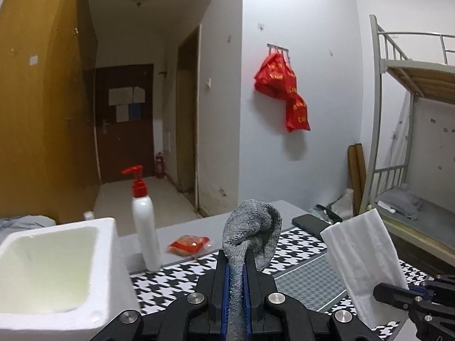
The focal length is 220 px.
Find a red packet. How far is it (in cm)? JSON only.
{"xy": [189, 245], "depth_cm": 43.9}
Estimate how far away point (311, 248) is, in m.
0.469
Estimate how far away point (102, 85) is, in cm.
276.1
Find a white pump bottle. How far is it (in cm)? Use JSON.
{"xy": [143, 222], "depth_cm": 34.6}
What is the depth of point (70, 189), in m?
1.451
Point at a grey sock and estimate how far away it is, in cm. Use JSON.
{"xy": [251, 229], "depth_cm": 11.8}
